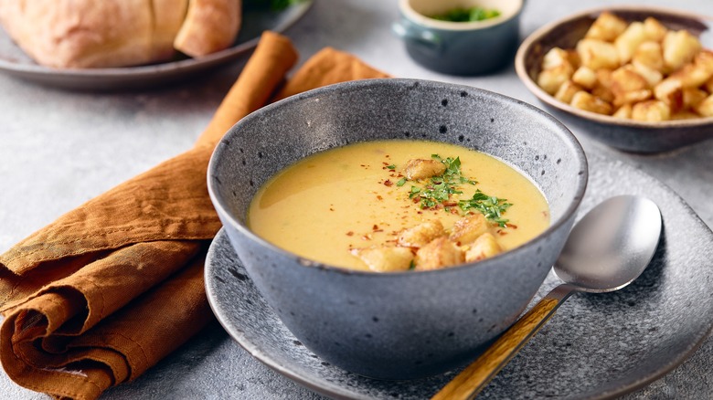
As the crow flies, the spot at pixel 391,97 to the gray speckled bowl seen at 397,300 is 5.8 in.
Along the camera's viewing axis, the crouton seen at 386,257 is 17.8 in out.
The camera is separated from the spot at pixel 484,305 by 17.3 in.
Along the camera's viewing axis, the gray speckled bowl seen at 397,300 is 16.7 in out.
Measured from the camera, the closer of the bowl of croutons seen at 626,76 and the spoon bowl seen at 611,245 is the spoon bowl.
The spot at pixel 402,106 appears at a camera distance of 21.6 in.
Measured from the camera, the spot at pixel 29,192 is 25.7 in away.
